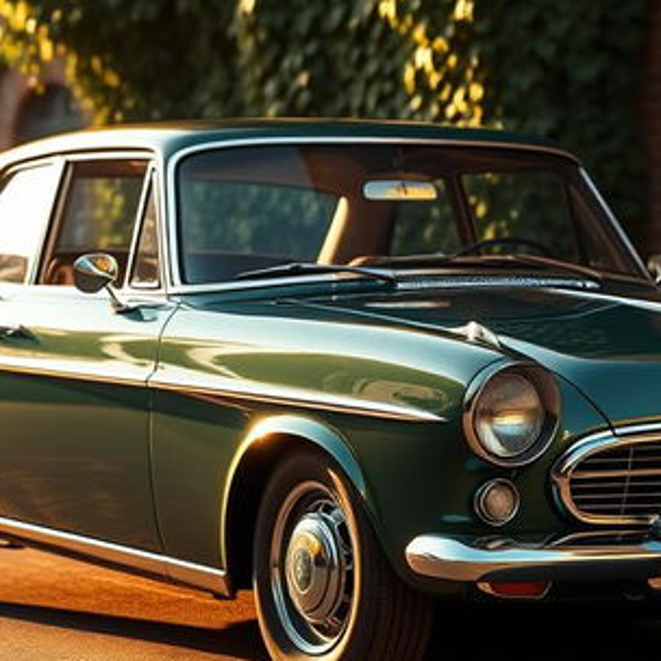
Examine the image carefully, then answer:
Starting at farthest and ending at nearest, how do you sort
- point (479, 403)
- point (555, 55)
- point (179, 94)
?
1. point (179, 94)
2. point (555, 55)
3. point (479, 403)

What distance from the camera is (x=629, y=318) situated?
6905 millimetres

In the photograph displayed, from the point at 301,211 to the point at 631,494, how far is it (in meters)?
1.83

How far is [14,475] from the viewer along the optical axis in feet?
26.6

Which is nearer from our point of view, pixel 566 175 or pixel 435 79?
pixel 566 175

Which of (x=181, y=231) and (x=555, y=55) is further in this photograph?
(x=555, y=55)

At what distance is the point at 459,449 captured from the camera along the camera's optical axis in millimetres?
6230

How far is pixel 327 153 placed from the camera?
7.86m

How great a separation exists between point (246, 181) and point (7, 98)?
13.3m

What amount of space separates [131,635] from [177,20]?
8867 mm

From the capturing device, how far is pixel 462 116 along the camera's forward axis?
13995mm

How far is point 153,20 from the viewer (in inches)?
650

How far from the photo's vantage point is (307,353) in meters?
6.77

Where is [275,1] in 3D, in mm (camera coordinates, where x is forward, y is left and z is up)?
(15271, 333, 1971)

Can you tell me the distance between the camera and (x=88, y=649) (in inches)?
311

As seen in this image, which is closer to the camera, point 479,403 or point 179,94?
point 479,403

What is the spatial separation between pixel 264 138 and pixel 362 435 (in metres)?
1.61

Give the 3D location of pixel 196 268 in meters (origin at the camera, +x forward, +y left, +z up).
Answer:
(7.52, 0.39, 0.18)

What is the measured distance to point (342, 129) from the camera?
8.00 metres

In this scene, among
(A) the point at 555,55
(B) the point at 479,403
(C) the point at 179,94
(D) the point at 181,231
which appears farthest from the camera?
(C) the point at 179,94

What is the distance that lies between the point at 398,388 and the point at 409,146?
69.8 inches

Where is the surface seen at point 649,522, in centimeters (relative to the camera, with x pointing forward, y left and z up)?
(632, -79, -48)

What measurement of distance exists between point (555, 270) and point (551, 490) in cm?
166
